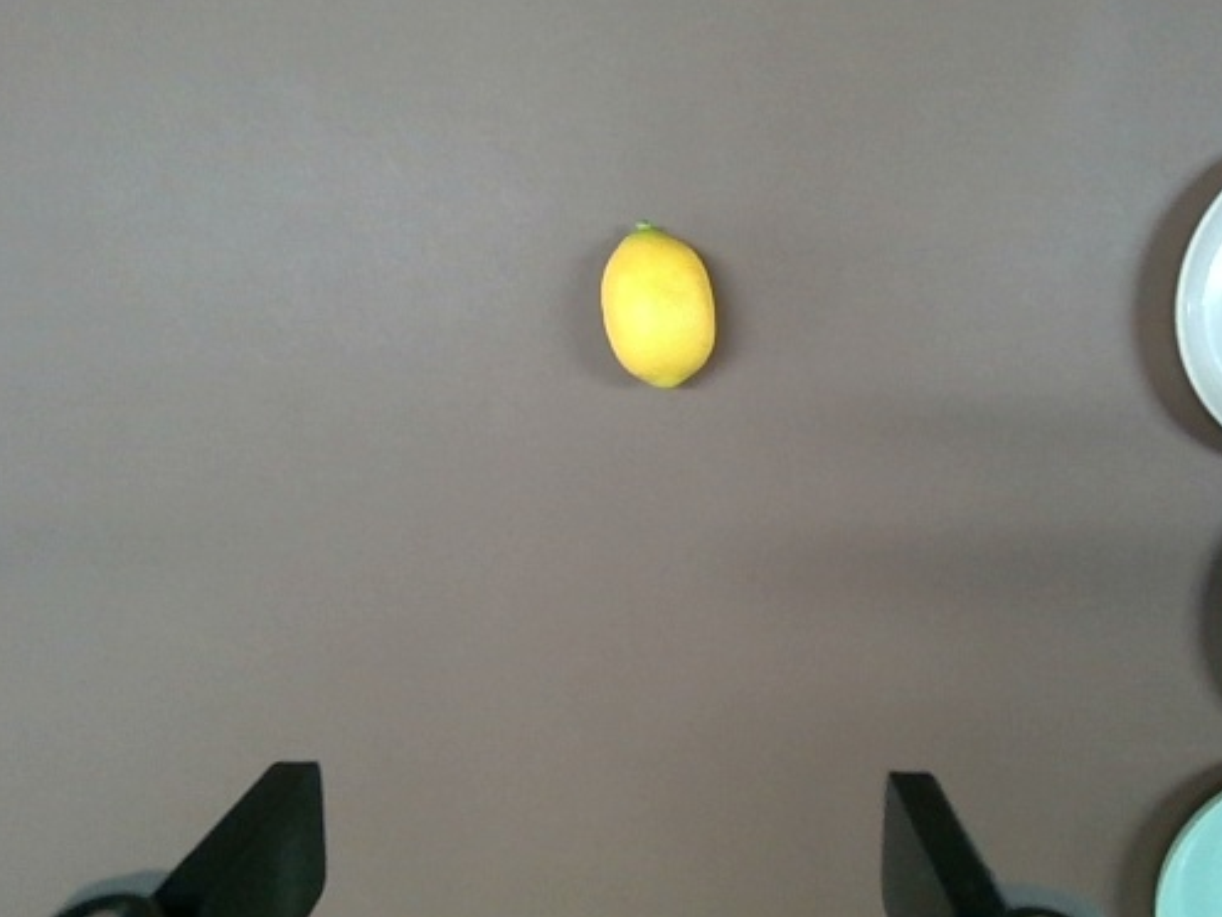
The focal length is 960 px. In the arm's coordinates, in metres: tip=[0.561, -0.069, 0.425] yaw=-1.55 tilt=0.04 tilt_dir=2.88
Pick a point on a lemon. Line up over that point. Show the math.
Lemon: at (661, 316)
Going straight down, the gripper lands at: (656, 473)
Gap right in the picture ~ 0.005 m
Gap up in the picture ~ 0.094 m
Picture right, in the arm's axes = (cos(yaw), sin(yaw)) = (cos(-1.55), sin(-1.55)) = (0.021, -1.000)
Picture up, in the arm's axes = (-sin(yaw), cos(yaw)) = (1.000, 0.021)
Move = gap right * picture right + gap up * picture up = 0.005 * (0.021, -1.000) + 0.094 * (1.000, 0.021) = (0.094, -0.003) m
New position = tip + move = (0.561, -0.069) + (0.094, -0.003) = (0.655, -0.072) m
Distance to move = sqrt(0.094**2 + (-0.003)**2) = 0.094 m
Lined up already (within 0.02 m)? 0.094 >= 0.02, so no
